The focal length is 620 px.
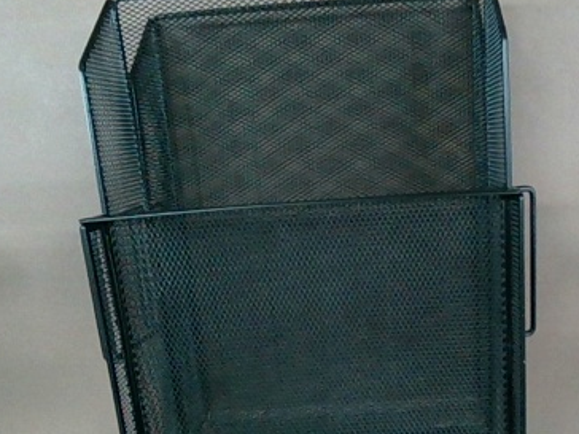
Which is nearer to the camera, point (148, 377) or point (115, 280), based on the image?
point (115, 280)

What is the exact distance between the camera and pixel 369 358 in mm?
499

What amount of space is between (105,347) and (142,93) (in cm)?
18.3

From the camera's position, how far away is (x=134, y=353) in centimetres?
40.2

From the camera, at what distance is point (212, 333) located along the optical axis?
0.514 meters

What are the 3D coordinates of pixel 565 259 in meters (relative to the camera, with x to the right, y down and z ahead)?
(0.221, 0.034, 0.471)

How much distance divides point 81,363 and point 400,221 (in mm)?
296

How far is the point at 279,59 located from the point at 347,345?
0.231m

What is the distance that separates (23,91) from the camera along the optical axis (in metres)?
0.514

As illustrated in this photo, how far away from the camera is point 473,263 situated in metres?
0.477

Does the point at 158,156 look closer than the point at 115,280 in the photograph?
No

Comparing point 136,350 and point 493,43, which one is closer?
point 493,43

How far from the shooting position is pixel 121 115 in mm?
421

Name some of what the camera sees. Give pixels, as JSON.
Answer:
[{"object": "black two-tier wire basket", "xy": [314, 210]}]

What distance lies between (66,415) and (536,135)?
1.509 ft

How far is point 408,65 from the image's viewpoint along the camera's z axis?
47.0cm

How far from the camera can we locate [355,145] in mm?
483

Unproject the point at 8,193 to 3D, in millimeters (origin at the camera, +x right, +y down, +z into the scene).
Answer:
(-223, -17, 527)
